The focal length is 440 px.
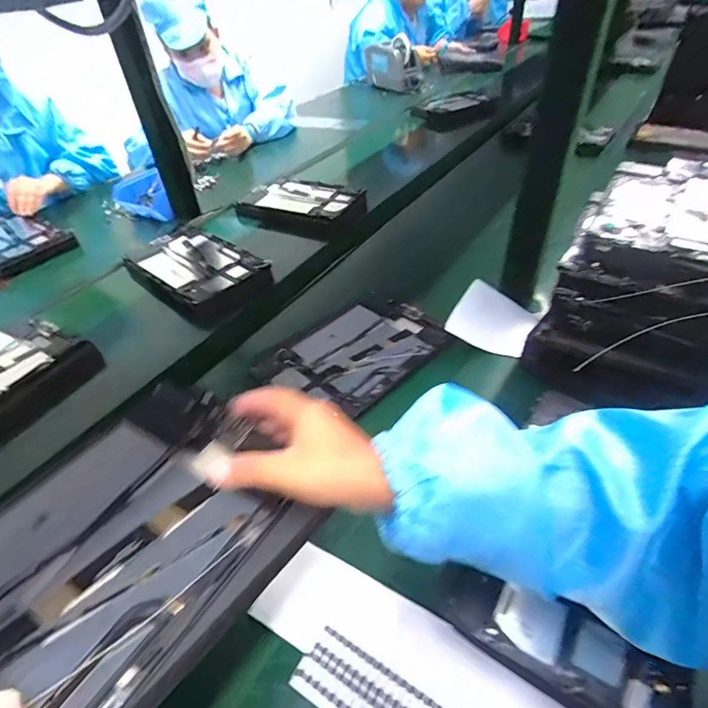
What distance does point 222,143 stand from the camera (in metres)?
1.14

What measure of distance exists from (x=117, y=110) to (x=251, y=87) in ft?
1.28

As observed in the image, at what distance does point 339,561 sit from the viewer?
0.40 meters

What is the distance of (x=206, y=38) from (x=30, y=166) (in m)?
0.58

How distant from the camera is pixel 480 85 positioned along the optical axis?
1905mm

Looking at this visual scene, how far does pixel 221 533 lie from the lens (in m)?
0.26

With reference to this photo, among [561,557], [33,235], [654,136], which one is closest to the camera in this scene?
[561,557]

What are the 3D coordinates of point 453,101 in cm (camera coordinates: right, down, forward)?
(32.3, -82.1, 144.3)

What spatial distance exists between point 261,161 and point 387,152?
1.25 metres

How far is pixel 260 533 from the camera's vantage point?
262 mm

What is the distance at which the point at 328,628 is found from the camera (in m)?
0.36

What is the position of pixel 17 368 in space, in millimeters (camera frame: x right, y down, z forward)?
(-447, 19, 591)

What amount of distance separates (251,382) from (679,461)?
0.44m

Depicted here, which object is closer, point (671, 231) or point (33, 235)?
point (671, 231)

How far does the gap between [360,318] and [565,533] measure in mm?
415

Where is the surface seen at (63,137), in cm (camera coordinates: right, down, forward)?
(-68.2, -50.8, 104.4)

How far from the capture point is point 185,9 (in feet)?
3.78

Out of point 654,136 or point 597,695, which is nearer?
point 597,695

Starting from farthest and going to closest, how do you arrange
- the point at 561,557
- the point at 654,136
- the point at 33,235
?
the point at 654,136 > the point at 33,235 > the point at 561,557

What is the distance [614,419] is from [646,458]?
3.5cm

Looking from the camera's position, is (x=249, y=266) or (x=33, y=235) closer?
(x=249, y=266)

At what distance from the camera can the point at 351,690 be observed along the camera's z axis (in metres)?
0.33

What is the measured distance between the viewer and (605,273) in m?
0.40
